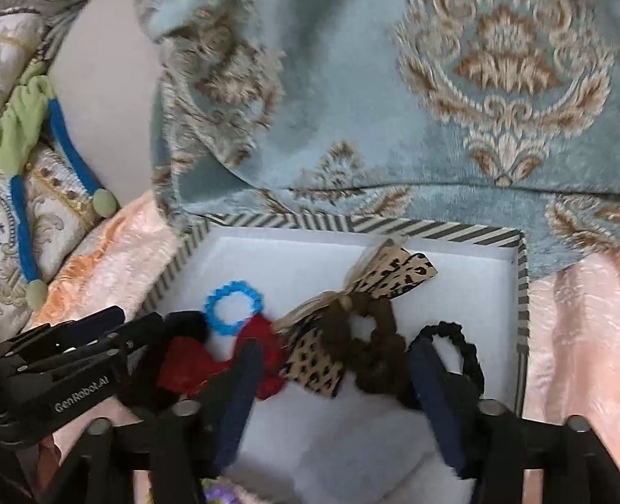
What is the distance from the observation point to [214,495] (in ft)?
0.547

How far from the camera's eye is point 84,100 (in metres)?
0.514

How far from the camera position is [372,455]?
0.136 m

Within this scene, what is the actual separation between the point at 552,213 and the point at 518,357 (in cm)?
15.7

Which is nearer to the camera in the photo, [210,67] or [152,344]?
[152,344]

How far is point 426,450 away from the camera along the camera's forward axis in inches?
5.09

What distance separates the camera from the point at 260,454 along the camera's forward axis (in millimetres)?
189

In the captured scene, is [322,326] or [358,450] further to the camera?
[322,326]

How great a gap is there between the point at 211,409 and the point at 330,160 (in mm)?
299

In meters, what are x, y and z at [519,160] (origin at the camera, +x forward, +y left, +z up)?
(0.236, -0.190, 0.087)

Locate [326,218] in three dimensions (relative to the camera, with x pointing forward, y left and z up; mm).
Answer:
(290, -15, 30)

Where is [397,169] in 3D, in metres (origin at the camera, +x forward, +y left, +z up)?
(0.296, -0.085, 0.082)

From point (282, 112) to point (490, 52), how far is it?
0.229 m

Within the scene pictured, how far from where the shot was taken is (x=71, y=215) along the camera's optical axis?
0.614 meters

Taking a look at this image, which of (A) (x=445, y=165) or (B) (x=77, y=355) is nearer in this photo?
(B) (x=77, y=355)

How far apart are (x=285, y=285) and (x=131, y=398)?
176mm

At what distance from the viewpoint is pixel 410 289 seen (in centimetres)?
24.3

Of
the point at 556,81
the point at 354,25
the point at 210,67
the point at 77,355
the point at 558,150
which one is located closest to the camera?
the point at 77,355

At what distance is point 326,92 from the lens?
301mm

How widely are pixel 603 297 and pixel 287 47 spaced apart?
0.361m

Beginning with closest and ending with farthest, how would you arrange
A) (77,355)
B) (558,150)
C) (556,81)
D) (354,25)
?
(77,355) < (556,81) < (558,150) < (354,25)

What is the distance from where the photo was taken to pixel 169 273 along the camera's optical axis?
32.3 centimetres

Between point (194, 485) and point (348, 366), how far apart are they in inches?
6.66
